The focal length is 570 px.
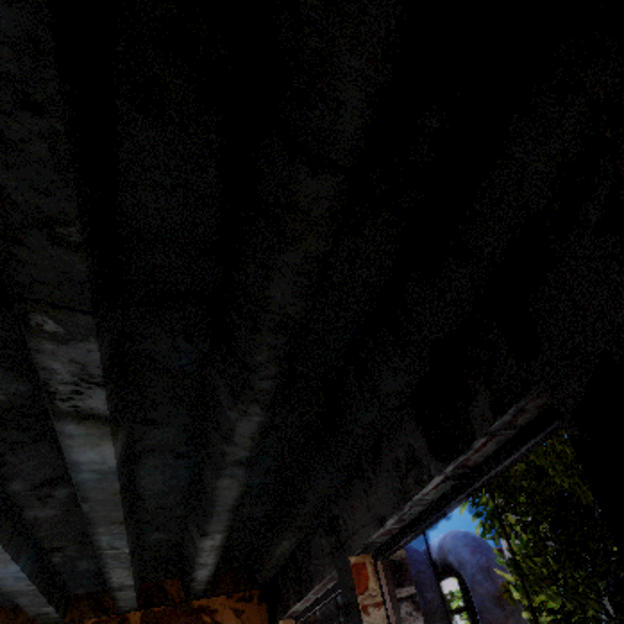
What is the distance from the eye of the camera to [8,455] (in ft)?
7.20

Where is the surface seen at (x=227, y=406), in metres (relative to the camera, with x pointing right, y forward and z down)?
(-0.28, 1.89, 0.33)

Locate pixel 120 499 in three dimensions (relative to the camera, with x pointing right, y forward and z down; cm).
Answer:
(-79, 235, 79)

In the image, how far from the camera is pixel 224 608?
4.57m

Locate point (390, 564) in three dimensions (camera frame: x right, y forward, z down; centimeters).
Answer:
(39, 271, 126)

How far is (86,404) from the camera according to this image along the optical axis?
5.50 ft

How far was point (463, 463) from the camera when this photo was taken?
1.80 meters

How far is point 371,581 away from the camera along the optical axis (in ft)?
8.66

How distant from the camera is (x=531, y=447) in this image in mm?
1634

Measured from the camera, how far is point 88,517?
2.45 m

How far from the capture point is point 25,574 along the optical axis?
118 inches

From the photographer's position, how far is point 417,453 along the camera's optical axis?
6.53 feet
